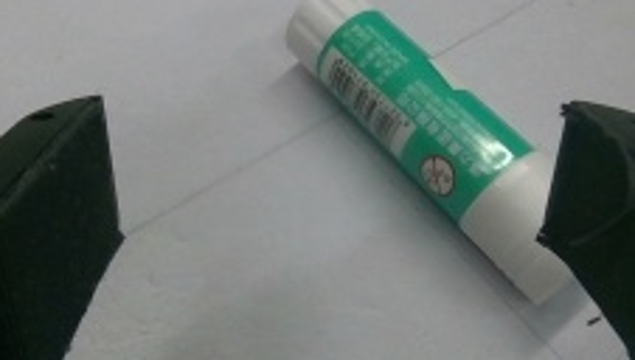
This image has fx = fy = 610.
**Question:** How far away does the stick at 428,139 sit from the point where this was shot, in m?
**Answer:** approximately 0.143 m

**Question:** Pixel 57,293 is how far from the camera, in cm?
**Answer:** approximately 8.4 cm

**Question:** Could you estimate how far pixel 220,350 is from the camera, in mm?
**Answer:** approximately 134 mm

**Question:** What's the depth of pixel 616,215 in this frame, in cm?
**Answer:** approximately 8.9 cm

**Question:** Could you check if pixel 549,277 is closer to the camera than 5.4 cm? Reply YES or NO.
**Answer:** NO

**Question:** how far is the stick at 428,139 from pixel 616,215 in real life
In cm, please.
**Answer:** approximately 5.9 cm

